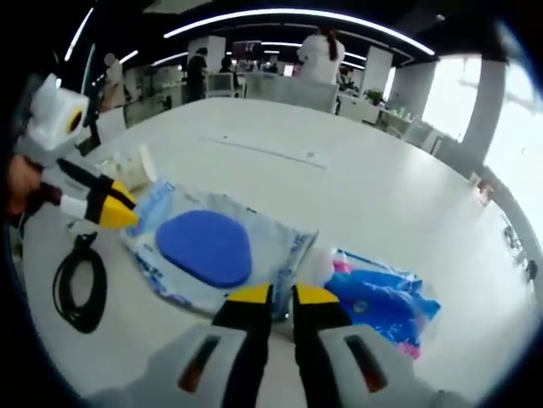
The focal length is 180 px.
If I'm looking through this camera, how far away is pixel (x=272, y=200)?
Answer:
9 inches
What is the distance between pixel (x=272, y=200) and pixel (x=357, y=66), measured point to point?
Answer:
238 inches
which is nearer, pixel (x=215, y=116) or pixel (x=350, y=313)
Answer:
pixel (x=350, y=313)
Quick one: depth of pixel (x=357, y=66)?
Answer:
149 inches
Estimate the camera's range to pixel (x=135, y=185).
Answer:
8 inches
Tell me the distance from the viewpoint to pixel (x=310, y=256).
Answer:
7 inches
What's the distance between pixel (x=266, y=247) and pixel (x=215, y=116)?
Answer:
22 inches
